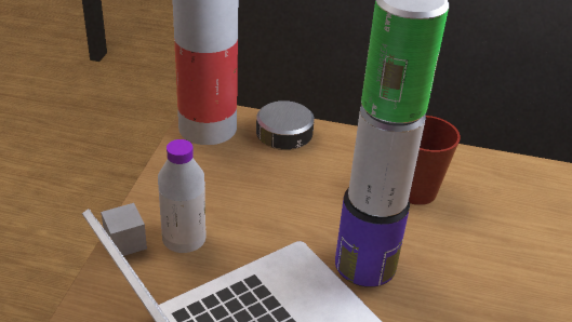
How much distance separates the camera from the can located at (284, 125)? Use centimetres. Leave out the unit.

105.4

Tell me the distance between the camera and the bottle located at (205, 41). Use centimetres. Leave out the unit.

95.9

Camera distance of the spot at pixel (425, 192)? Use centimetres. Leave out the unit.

97.1

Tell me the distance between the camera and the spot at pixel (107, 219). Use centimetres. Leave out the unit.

87.0

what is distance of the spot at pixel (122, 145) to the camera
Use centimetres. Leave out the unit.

218.2

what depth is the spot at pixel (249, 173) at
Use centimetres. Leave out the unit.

102.0

